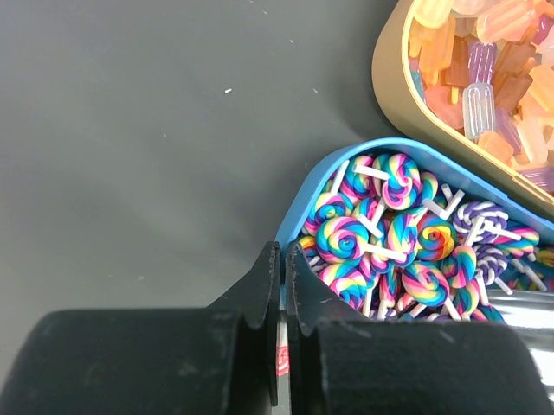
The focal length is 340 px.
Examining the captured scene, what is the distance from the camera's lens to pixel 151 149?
0.17 meters

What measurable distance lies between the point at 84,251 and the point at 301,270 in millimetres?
124

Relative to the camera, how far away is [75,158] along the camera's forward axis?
16.4cm

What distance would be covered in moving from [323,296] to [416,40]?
0.14m

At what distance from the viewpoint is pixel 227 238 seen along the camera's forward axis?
0.594 feet

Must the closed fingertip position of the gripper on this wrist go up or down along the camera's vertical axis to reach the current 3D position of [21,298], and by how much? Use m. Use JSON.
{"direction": "down", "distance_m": 0.027}

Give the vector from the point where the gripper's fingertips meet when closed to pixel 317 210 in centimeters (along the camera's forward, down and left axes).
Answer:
(0.8, -1.8, -1.6)

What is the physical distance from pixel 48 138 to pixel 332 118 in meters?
0.14

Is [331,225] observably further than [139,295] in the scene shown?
No

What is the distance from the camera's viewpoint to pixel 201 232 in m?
0.18

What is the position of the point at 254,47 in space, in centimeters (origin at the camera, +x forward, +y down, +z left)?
(16.9, -8.0, 1.3)

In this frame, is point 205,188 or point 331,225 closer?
point 331,225

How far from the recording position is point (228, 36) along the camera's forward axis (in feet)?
0.55

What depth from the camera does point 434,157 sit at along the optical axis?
6.00 inches

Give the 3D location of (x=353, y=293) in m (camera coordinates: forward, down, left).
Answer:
(0.158, 0.040, -0.034)

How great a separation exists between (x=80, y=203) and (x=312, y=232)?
4.57 inches

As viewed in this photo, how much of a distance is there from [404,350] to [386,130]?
0.17 m

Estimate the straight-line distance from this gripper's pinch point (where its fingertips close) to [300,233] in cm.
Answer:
1.5

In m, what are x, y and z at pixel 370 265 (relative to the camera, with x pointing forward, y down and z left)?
(0.160, 0.027, -0.042)

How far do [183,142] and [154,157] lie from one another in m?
0.02

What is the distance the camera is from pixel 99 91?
0.530ft

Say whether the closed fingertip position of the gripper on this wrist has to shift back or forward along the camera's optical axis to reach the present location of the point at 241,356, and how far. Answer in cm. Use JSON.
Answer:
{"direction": "back", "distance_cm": 10.9}

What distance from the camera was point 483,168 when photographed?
166 mm

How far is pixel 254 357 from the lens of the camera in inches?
1.84
